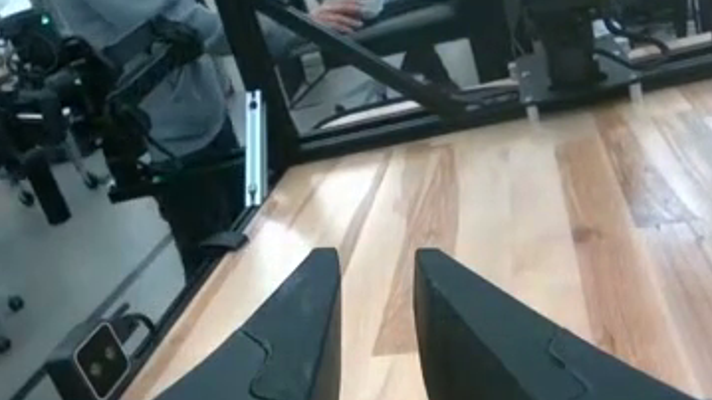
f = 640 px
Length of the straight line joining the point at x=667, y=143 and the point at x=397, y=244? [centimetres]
The distance is about 25.5 cm.
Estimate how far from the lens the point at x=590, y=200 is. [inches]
Depth: 20.8 in.
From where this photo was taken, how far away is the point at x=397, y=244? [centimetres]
Roughly 55.2 cm from the viewpoint.
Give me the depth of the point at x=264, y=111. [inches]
31.3 in.
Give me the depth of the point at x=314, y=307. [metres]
It's about 0.082 m away.
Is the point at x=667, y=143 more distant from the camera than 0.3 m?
yes
